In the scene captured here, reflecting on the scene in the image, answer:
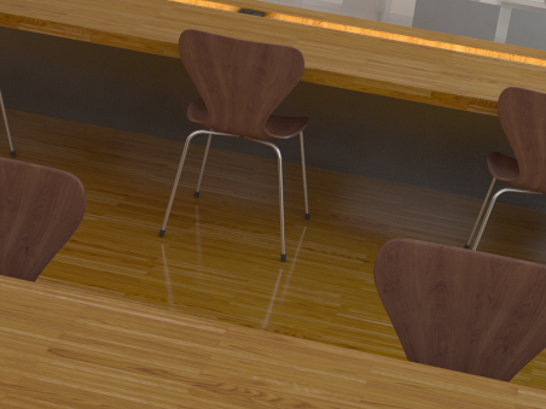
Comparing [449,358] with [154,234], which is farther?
[154,234]

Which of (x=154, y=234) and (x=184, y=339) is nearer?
(x=184, y=339)

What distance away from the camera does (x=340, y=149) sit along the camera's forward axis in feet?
13.7

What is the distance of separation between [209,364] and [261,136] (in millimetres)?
1715

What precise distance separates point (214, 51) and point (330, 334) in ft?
3.01

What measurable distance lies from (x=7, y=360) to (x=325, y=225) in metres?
2.16

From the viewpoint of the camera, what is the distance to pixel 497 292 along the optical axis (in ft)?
6.54

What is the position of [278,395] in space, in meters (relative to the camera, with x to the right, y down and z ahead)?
(0.01, 0.29, 1.64)

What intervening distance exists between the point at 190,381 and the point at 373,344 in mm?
1421

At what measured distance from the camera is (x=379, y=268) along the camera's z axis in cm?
202

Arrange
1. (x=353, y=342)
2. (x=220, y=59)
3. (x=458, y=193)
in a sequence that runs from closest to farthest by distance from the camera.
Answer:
(x=353, y=342) < (x=220, y=59) < (x=458, y=193)

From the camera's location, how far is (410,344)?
2.05 meters

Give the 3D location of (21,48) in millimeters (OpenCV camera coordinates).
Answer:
(-998, -618, 4372)

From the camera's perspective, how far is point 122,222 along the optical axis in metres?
3.59

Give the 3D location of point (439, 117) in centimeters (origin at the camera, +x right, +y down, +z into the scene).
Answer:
(63, -33, 404)

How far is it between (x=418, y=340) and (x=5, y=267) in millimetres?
850

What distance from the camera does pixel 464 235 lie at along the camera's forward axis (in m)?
3.77

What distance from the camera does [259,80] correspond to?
3242mm

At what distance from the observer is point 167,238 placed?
3.51 meters

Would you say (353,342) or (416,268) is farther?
(353,342)

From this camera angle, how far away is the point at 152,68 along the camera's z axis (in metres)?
4.26

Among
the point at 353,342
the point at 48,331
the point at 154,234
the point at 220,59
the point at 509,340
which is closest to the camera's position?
the point at 48,331

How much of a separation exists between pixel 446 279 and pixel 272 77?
1.37m
